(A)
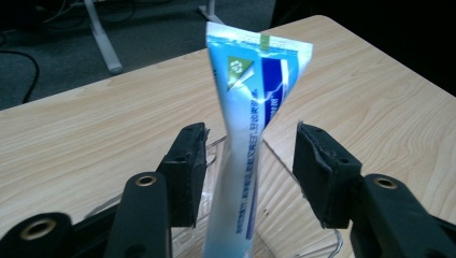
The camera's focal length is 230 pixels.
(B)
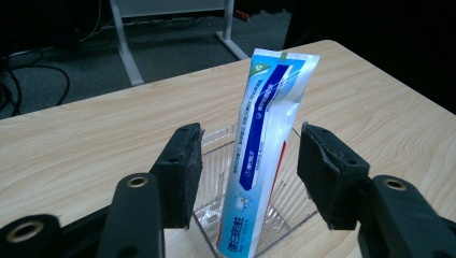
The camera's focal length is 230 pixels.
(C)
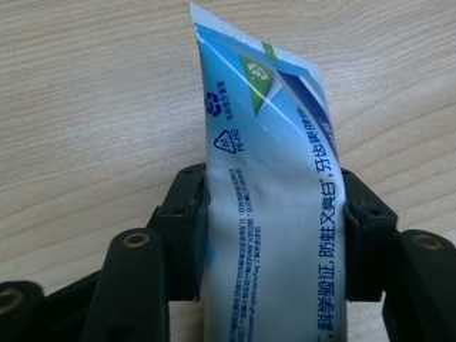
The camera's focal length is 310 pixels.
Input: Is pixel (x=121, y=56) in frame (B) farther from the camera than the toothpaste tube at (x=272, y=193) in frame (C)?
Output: yes
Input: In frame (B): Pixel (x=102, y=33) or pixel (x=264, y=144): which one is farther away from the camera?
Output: pixel (x=102, y=33)
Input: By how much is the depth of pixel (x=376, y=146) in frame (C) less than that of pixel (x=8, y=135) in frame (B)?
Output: 18.4 cm
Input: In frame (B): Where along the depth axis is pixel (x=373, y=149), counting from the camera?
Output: approx. 35.1 cm
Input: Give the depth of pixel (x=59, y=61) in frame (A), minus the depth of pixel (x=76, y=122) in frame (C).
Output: 113.4 cm
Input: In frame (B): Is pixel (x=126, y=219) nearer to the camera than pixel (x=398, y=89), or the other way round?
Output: pixel (x=126, y=219)
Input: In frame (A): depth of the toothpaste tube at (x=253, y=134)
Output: approx. 8.9 cm
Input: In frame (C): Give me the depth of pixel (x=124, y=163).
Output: approx. 11.7 cm
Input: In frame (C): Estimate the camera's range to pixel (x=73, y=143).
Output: approx. 11.9 cm
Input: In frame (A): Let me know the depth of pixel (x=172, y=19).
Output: approx. 162.5 cm
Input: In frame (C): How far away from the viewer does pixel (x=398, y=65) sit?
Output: approx. 11.9 cm
